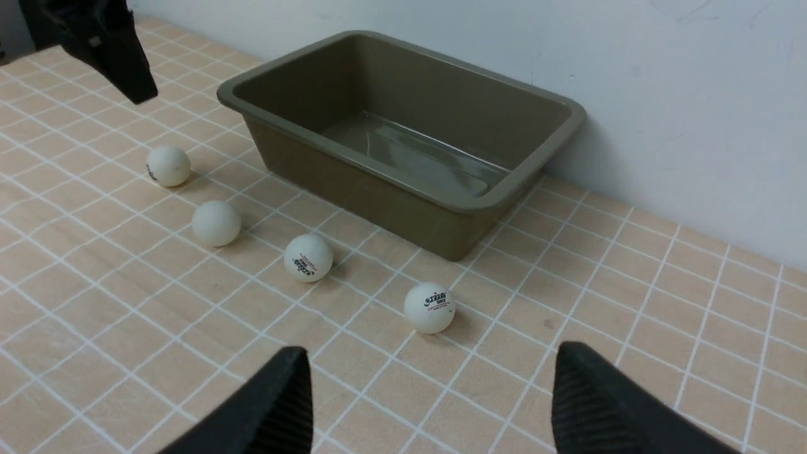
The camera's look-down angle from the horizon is 39°.
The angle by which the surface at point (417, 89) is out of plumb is 9°.
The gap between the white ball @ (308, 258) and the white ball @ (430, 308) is 7.5 centimetres.
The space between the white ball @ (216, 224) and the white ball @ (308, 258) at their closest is 6.2 centimetres.
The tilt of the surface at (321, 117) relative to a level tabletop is 77°.
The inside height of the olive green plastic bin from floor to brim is 8.9 centimetres.
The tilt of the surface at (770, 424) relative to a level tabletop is 0°.
